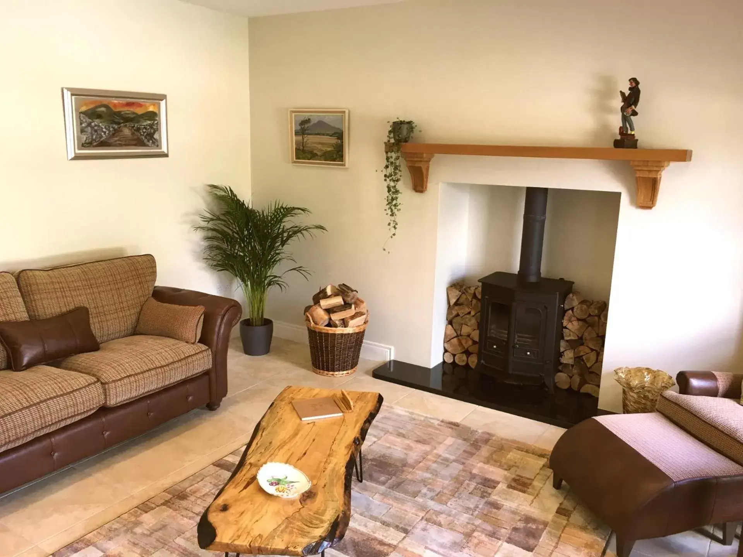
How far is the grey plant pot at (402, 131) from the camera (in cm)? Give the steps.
Edges: (390, 129), (414, 129)
Actual span: about 16.1 cm
Span in pixels = 414 - 390 = 24 px
Focal length: about 620 px
Depth = focal length * actual span / span in pixels = 620 * 16.1 / 24 = 415.9 cm
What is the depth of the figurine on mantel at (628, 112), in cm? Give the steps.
Edges: (630, 78), (626, 148)
Actual span: about 38.2 cm
Span in pixels = sqrt((630 - 626)^2 + (148 - 78)^2) = 70 px
Depth = focal length * actual span / span in pixels = 620 * 38.2 / 70 = 338.3 cm
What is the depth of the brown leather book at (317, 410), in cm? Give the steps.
Edges: (294, 410), (339, 406)
Actual span: about 20.4 cm
Span in pixels = sqrt((339 - 294)^2 + (410 - 406)^2) = 45 px
Depth = focal length * actual span / span in pixels = 620 * 20.4 / 45 = 281.1 cm
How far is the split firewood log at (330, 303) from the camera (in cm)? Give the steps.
Edges: (319, 305), (342, 298)
Actual span: about 16.5 cm
Span in pixels = sqrt((342 - 319)^2 + (305 - 298)^2) = 24 px
Depth = focal length * actual span / span in pixels = 620 * 16.5 / 24 = 426.2 cm
